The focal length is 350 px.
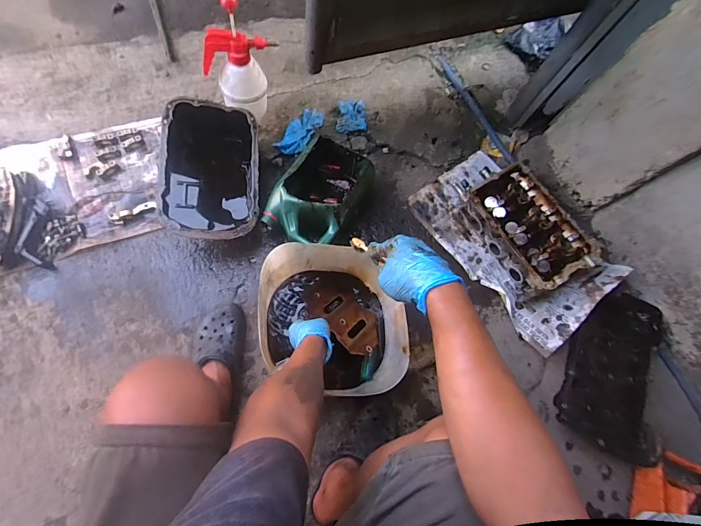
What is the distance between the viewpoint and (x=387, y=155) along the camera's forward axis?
3.390 feet

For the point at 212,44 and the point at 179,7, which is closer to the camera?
the point at 212,44

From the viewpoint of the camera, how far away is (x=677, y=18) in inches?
24.91

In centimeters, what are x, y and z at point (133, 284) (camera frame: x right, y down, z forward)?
(-50.2, 5.0, 80.8)

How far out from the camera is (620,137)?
78.7 cm

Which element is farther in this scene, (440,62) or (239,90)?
(440,62)

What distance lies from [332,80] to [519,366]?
96.2 centimetres

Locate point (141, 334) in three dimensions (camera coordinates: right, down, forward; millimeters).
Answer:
(-460, 158, 770)

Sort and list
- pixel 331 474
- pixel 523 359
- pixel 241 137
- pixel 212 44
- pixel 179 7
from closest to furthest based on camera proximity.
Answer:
pixel 331 474
pixel 212 44
pixel 523 359
pixel 241 137
pixel 179 7

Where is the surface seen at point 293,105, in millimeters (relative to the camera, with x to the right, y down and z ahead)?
(-167, -462, 1022)

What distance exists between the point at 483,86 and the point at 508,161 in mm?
306

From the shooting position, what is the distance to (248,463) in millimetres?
280

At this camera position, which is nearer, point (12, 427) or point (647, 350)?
point (12, 427)

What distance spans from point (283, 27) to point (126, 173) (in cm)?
65.2

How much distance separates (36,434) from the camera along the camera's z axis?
681mm

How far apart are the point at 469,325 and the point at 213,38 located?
79.5cm

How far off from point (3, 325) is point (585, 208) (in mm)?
1396

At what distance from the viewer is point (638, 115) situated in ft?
2.431

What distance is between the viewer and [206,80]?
99.1cm

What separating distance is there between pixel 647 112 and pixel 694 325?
1.596 feet

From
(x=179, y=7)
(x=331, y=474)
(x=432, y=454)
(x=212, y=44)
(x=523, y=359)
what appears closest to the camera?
(x=432, y=454)

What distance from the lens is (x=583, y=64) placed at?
0.846 m

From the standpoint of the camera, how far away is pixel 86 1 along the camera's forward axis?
1.021m
